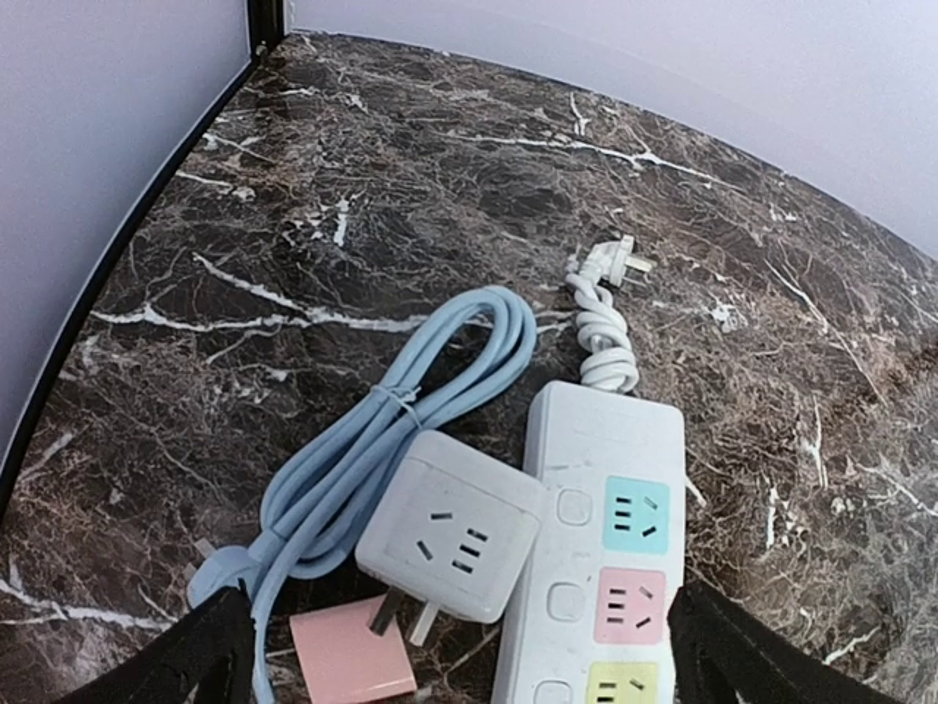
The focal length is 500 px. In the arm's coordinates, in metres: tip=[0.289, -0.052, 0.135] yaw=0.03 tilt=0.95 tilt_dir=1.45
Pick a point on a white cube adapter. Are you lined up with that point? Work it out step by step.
White cube adapter: pixel (447, 541)
Going straight down, the gripper lands at: (417, 617)
Gap right in the picture ~ 0.008 m
Gap up in the picture ~ 0.028 m
Picture right, in the arm's axes = (cos(yaw), sin(yaw)) = (cos(0.03), sin(0.03)) = (1.000, 0.030)
Picture up, in the arm's axes = (-sin(yaw), cos(yaw)) = (-0.030, 1.000)
Move = gap right * picture right + gap up * picture up = 0.008 * (1.000, 0.030) + 0.028 * (-0.030, 1.000) = (0.007, 0.028) m
New position = tip + move = (0.289, -0.052) + (0.007, 0.028) = (0.296, -0.024) m
Length of the move = sqrt(0.007**2 + 0.028**2) = 0.029 m
Lined up (within 0.02 m)? 0.029 >= 0.02, so no
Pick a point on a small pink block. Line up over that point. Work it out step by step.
Small pink block: pixel (349, 653)
Going straight down, the gripper lands at: (417, 617)
Gap right in the picture ~ -0.025 m
Gap up in the picture ~ -0.015 m
Picture right, in the arm's axes = (cos(yaw), sin(yaw)) = (cos(0.03), sin(0.03)) = (1.000, 0.030)
Picture up, in the arm's axes = (-sin(yaw), cos(yaw)) = (-0.030, 1.000)
Move = gap right * picture right + gap up * picture up = -0.025 * (1.000, 0.030) + (-0.015) * (-0.030, 1.000) = (-0.025, -0.016) m
New position = tip + move = (0.289, -0.052) + (-0.025, -0.016) = (0.264, -0.068) m
Length of the move = sqrt((-0.025)**2 + (-0.016)**2) = 0.030 m
Lined up before moving (within 0.02 m)? 0.030 >= 0.02, so no
